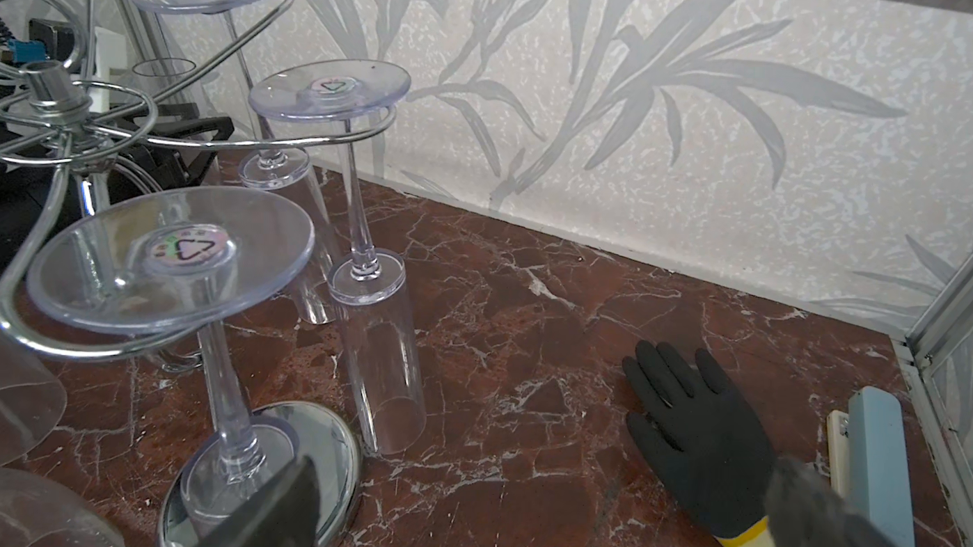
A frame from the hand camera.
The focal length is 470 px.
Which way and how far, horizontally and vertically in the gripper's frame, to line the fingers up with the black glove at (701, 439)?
15.1 centimetres right / 27.7 centimetres down

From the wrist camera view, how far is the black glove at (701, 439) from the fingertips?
38.9 centimetres

